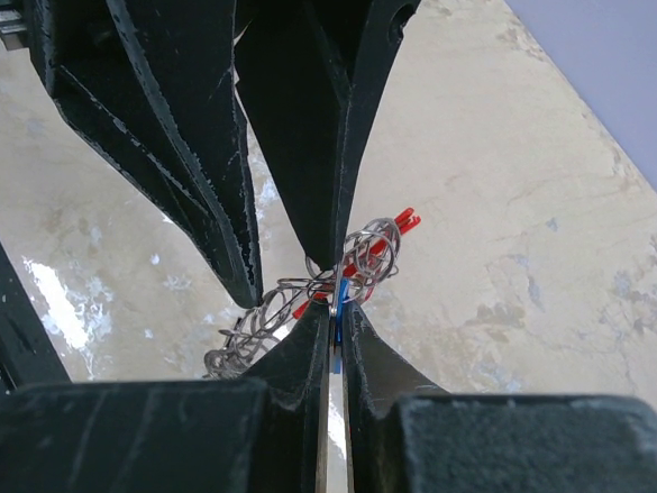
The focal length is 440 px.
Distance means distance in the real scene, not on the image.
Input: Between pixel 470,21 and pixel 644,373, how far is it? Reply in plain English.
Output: About 50.4 centimeters apart.
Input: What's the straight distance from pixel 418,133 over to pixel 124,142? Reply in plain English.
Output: 45.6 centimeters
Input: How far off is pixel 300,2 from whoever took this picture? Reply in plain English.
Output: Roughly 10.6 centimeters from the viewpoint.
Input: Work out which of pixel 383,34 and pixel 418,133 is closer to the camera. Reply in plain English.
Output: Pixel 383,34, by the look of it.
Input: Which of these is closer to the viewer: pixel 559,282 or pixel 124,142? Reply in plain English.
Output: I'd say pixel 124,142.
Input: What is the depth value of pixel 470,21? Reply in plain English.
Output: About 61.4 centimeters.
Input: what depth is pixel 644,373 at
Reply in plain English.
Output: About 49.0 centimeters from the camera.
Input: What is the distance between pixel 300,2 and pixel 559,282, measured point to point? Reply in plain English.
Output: The distance is about 49.7 centimeters.
